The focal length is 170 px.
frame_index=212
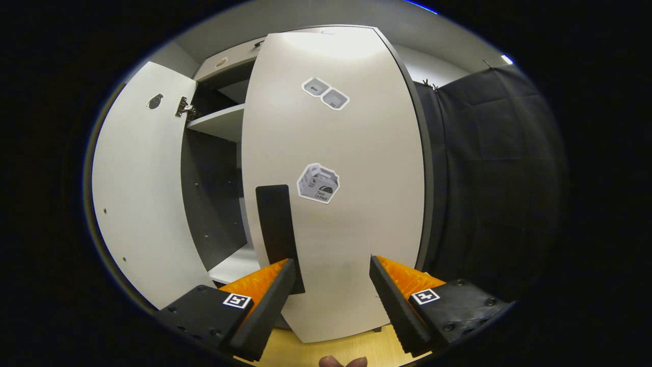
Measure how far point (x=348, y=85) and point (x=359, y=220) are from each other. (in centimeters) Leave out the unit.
23.5
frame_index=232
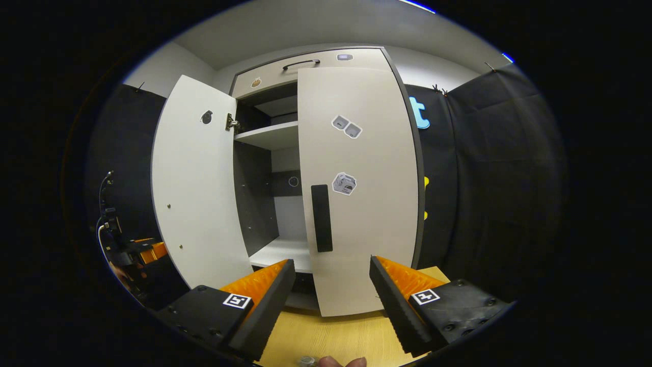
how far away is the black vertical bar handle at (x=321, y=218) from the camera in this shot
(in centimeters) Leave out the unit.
33.2
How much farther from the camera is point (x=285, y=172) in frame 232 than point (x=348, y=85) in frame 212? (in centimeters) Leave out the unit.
51.2
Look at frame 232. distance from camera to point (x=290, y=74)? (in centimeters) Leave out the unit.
37.3
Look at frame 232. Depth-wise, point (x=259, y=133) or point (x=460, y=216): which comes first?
point (x=259, y=133)
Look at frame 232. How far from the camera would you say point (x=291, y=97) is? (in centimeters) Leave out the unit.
48.8
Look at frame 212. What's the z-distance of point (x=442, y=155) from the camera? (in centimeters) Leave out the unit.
86.2
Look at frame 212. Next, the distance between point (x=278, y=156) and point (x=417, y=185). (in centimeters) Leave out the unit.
21.2
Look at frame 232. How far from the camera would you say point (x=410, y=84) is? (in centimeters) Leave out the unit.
91.4
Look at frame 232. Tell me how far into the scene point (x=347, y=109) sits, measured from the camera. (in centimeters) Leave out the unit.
33.1
